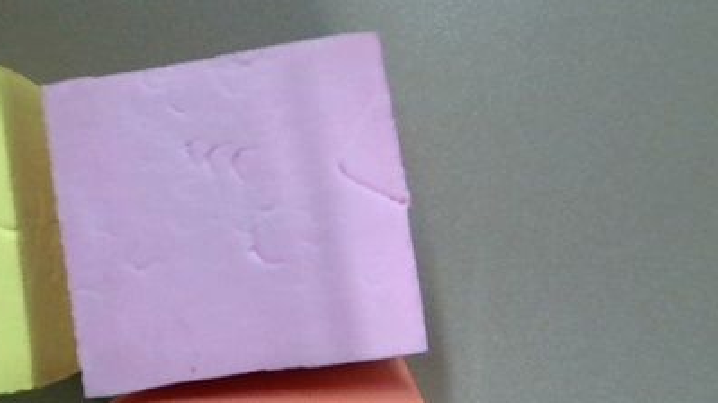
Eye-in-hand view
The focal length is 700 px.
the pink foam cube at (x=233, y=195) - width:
6.4cm
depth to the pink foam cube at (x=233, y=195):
12.8cm
